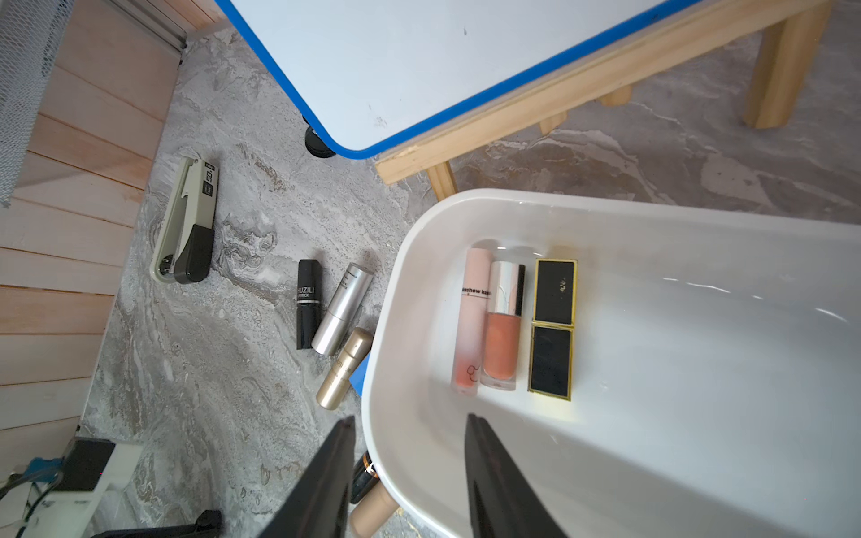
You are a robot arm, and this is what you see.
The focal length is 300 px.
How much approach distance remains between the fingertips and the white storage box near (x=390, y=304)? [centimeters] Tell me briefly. Still 8.7 cm.
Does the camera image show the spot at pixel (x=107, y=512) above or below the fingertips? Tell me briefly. In the camera image, the spot at pixel (x=107, y=512) is below the fingertips.
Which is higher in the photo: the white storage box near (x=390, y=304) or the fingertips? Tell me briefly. In the photo, the white storage box near (x=390, y=304) appears higher than the fingertips.
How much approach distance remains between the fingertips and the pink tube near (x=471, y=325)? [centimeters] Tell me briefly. Still 10.0 cm.
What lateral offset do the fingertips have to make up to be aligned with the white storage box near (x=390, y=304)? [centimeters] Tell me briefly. About 1.9 cm left, I think.
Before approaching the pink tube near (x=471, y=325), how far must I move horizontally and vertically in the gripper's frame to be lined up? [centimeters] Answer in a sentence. Move 3.2 cm right and 3.5 cm down.
